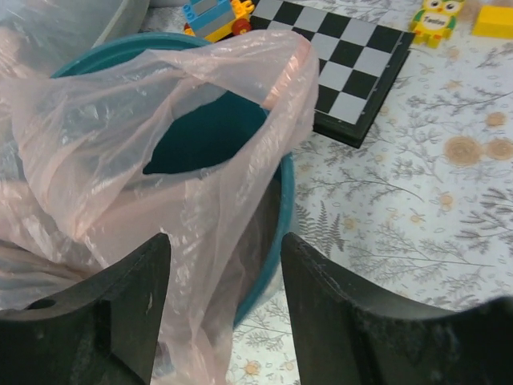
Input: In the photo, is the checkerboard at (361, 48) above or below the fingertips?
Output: Above.
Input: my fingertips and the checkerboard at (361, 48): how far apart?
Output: About 42 cm.
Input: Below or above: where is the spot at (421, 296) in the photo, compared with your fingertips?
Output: Below.
